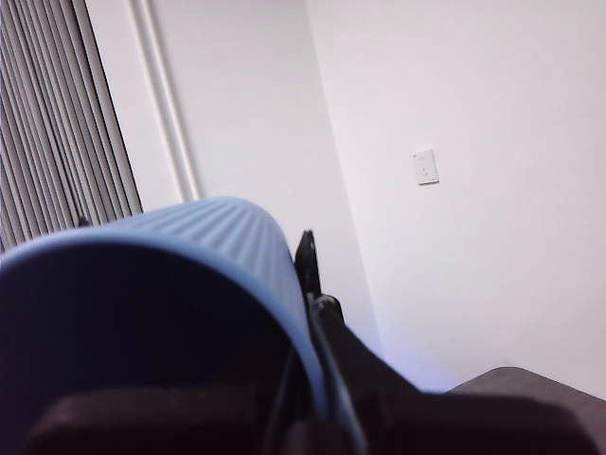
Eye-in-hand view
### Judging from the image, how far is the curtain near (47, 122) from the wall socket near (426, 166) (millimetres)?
It comes to 1144 mm.

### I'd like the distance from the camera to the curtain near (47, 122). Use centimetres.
Somewhere near 132.5 cm.

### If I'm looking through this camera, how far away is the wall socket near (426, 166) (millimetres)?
Roughly 1081 mm.

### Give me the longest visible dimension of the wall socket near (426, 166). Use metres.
Somewhere around 0.091 m.

